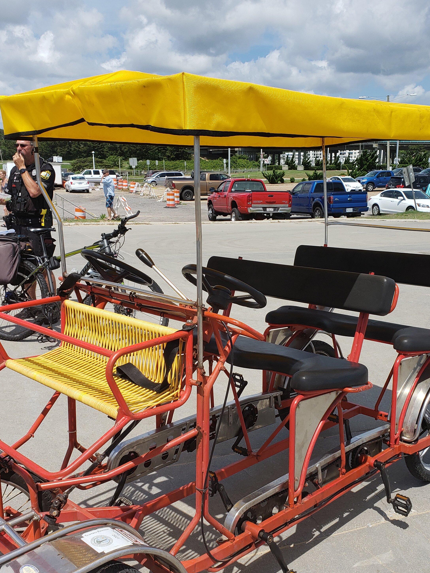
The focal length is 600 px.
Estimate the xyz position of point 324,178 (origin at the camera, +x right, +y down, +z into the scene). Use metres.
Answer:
(0.92, -0.91, 4.99)

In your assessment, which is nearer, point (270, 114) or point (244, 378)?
point (270, 114)

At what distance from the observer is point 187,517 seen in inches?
130

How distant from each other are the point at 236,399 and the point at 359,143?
2.97m

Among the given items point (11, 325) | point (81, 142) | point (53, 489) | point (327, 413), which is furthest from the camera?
point (11, 325)

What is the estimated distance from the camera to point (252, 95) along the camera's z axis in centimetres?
255

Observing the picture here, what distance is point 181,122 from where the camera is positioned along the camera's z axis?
7.48ft

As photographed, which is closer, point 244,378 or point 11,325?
point 244,378

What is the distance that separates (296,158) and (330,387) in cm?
3693

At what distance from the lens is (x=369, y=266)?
479 centimetres

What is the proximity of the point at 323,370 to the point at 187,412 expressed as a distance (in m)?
2.07

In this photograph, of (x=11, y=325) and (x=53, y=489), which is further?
(x=11, y=325)

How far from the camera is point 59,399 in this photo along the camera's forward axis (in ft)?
16.8

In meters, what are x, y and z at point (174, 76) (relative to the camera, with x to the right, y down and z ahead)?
(-0.15, -0.79, 2.28)

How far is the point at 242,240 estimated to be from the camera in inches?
620

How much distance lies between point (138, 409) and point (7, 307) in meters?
0.98

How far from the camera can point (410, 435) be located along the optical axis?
11.3 feet

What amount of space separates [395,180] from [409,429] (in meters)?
38.0

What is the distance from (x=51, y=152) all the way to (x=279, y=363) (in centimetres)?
420

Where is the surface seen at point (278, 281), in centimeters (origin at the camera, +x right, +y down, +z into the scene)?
(46, -3, 426)

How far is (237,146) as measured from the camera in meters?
4.65

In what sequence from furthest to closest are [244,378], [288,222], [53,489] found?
[288,222] → [244,378] → [53,489]

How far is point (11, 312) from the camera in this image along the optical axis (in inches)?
274
